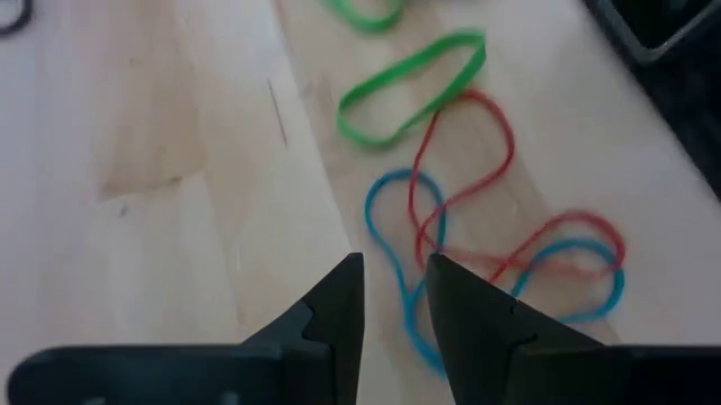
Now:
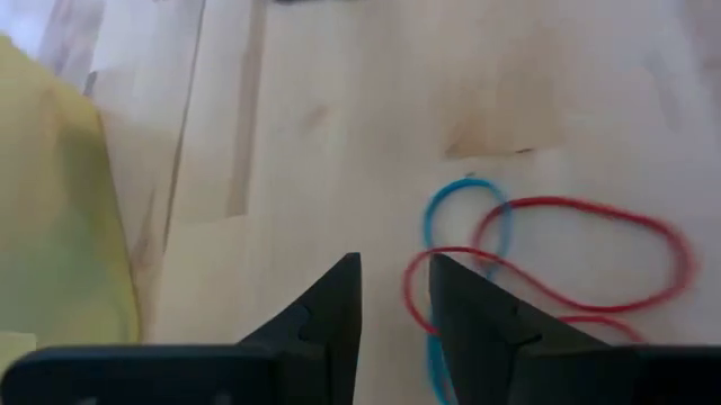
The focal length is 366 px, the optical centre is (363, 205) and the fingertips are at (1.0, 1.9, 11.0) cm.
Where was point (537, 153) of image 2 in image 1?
[183, 181]
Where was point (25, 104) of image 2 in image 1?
out of view
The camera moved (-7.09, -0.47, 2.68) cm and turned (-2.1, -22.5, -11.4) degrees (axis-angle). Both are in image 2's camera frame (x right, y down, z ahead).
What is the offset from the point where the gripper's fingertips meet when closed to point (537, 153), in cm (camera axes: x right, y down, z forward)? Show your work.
In image 1: (183, 181)
Lens distortion: small
Without the rotation = (183, 181) rotated by (2.1, 22.5, 11.4) degrees = (347, 152)
Shift in x = 347 - 537 = -190 px
Pixels from centre = 347 - 363 = -16 px
Depth = (focal length * move right - pixels from centre * move ahead) / shift = (366 * (-7.09) - (-16) * 2.68) / (-190) = (-2594.94 - (-42.88)) / (-190) = -2552.06 / (-190) = 13.4 cm
Right of the camera = (x - centre x) * depth / focal length = (537 - 363) * 13.4 / 366 = 6.4 cm
Down from the camera = (y - centre y) * depth / focal length = (153 - 205) * 13.4 / 366 = -1.9 cm
Offset = (right, down, depth) - fingertips = (6.4, -1.9, 13.4) - (1.0, 1.9, 11.0) = (5.4, -3.8, 2.4) cm
Between the fingers? no
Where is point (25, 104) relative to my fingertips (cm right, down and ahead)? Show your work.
In image 1: out of view, so can't triangulate
Estimated depth: about 16.6 cm
Right of the camera: about -15.6 cm
Down from the camera: about -4.7 cm
Offset = (right, down, depth) - fingertips = (-15.6, -4.7, 16.6) - (1.0, 1.9, 11.0) = (-16.6, -6.6, 5.6) cm
Between the fingers? no
